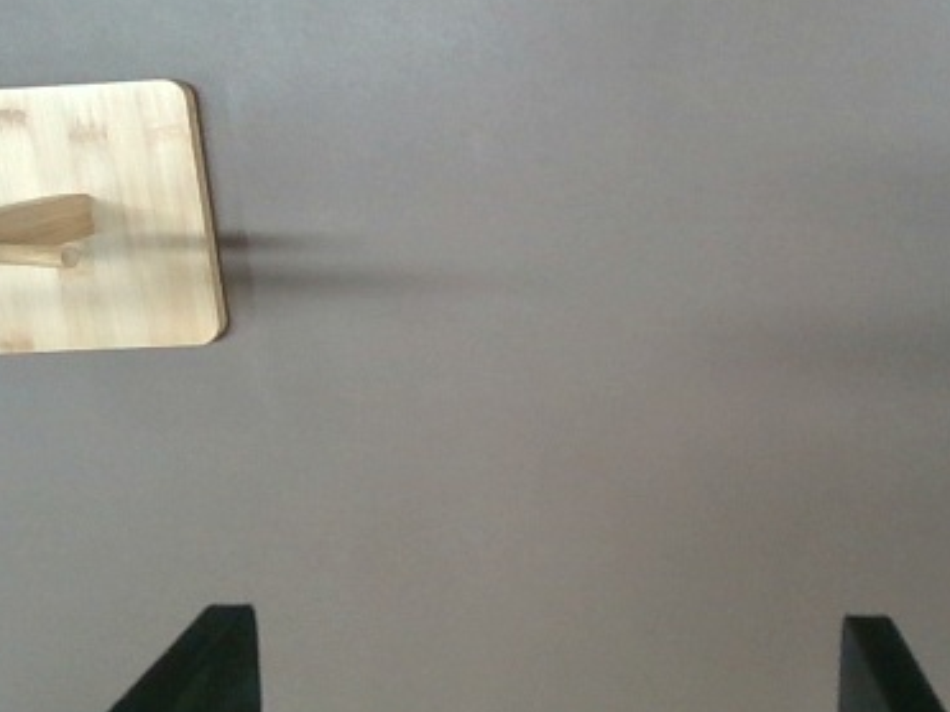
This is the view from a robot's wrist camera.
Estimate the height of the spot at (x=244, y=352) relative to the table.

about 0.000 m

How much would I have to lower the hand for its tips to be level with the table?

about 0.445 m

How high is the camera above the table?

about 0.591 m

